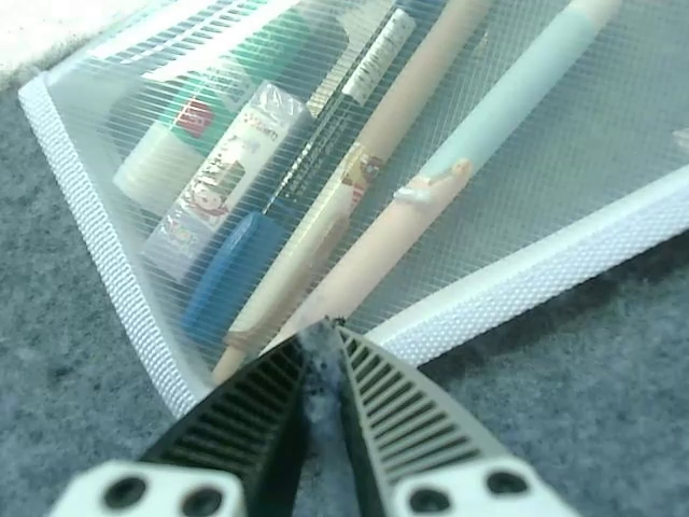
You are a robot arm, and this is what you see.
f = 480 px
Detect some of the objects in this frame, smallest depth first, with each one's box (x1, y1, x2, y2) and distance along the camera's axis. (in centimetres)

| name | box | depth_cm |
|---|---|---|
| transparent mesh pouch | [20, 0, 689, 415] | 14.0 |
| beige pen | [213, 0, 492, 382] | 14.1 |
| blue marker pen | [182, 0, 445, 344] | 14.4 |
| green glue stick | [113, 0, 335, 216] | 14.9 |

